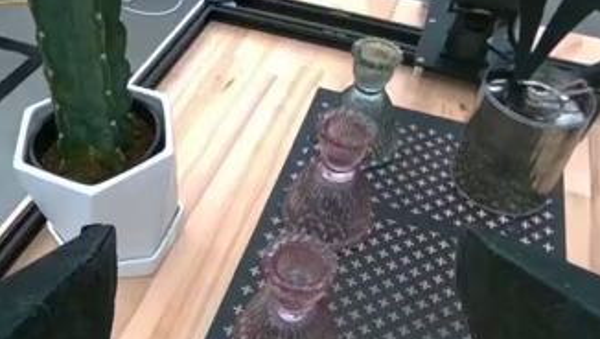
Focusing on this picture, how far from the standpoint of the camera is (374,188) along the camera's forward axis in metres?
0.480

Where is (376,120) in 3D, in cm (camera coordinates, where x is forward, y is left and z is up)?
(48.0, -5.9, 3.9)

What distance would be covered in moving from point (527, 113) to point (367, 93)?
114 millimetres

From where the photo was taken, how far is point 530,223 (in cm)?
46.8

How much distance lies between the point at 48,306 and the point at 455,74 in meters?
0.782

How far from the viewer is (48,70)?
43.0cm

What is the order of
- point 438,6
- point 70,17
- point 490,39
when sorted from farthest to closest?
point 438,6
point 490,39
point 70,17

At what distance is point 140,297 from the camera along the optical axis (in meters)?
0.541

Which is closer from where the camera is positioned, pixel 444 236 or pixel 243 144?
pixel 444 236

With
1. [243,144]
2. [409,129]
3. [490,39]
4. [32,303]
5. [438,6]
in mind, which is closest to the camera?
[32,303]

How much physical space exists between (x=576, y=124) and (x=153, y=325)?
0.373 metres

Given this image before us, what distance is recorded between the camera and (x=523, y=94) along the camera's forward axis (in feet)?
1.431

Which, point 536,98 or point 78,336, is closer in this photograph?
point 78,336

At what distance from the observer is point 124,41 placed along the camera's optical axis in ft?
1.481

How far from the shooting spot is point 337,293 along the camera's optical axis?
16.04 inches

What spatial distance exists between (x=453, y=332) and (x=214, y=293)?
238 millimetres

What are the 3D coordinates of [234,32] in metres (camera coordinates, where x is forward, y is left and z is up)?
(0.866, 0.097, 0.201)

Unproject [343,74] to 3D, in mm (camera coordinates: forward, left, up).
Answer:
(812, -56, 128)

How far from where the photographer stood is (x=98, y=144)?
18.84 inches

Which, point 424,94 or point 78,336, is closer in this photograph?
point 78,336

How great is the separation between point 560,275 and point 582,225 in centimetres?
63.2

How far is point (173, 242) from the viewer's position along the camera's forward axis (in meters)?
0.583

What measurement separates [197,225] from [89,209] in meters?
0.161
